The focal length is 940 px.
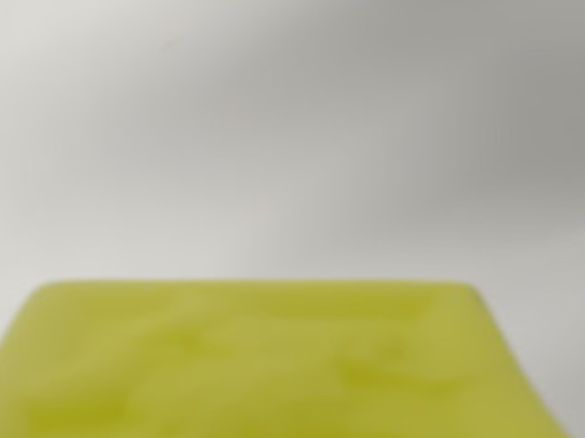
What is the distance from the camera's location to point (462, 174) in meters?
0.257

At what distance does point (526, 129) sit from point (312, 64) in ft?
0.195

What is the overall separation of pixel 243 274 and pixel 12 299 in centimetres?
6.5

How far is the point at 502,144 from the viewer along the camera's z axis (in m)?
0.255

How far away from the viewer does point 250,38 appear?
0.247 m

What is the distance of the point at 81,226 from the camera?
0.843ft

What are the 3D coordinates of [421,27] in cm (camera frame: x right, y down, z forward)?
(3.3, -4.9, 24.7)

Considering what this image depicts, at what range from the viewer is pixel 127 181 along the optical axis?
255 mm

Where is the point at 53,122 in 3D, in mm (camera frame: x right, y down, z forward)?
(-63, -26, 250)

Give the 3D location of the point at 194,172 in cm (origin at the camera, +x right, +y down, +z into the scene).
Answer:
(-2.6, -1.3, 25.4)

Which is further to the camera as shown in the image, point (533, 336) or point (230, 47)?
point (533, 336)

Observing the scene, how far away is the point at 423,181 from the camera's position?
0.257 metres

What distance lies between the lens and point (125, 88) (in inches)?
9.80

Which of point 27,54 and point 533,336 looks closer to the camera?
point 27,54

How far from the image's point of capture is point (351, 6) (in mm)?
246

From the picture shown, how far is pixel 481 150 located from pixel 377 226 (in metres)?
0.034

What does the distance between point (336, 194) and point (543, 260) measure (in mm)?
60

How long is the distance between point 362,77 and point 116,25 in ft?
0.213

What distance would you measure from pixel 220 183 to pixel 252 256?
2.2 cm

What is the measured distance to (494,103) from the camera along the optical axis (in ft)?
0.829

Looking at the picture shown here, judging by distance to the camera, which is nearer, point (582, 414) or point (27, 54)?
point (27, 54)
